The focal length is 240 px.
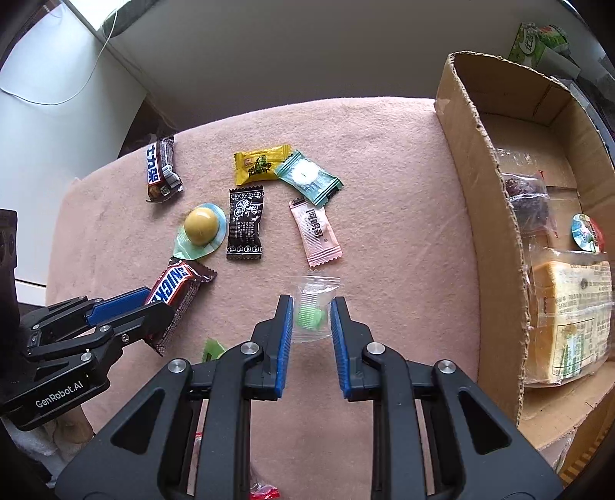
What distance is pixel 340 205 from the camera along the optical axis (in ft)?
0.520

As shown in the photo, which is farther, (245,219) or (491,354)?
(245,219)

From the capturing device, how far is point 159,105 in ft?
1.919

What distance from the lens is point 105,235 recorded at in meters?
0.207

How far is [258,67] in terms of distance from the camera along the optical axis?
1.669 feet

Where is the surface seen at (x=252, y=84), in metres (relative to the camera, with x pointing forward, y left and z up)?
(0.569, 0.165, 0.466)

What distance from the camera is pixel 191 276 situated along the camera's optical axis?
0.150 metres

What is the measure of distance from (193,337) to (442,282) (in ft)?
0.599

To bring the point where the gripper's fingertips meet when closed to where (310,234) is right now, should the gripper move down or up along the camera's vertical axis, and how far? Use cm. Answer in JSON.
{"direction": "up", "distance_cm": 4.2}

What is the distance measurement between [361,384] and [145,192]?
0.255 m

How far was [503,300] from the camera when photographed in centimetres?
8.7

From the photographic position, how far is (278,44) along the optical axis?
1.432 feet

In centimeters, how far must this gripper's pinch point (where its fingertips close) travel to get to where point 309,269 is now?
3.1

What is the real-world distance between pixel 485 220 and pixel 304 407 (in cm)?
16.2

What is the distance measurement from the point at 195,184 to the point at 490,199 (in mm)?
218

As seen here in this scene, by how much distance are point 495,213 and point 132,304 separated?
236mm

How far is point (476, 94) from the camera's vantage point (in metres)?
0.131

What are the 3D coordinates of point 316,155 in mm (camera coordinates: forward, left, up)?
(171, -6, 66)

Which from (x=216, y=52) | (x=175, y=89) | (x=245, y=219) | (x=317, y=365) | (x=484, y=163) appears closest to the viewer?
(x=484, y=163)

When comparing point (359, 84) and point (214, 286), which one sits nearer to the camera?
point (214, 286)

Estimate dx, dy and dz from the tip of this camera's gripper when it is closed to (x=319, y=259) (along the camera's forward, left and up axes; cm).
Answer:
(2.2, -0.6, 2.6)

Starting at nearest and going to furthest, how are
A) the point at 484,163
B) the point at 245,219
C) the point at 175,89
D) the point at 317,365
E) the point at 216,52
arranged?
1. the point at 484,163
2. the point at 317,365
3. the point at 245,219
4. the point at 216,52
5. the point at 175,89

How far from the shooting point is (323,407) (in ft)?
0.422

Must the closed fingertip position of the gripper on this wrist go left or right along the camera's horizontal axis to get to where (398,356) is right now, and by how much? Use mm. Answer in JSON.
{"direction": "right", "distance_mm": 31}

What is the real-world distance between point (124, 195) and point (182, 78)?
21.23 inches

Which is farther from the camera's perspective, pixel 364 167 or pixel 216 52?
pixel 216 52

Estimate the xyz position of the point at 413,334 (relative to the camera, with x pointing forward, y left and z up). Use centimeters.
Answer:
(13.0, -6.5, -5.7)
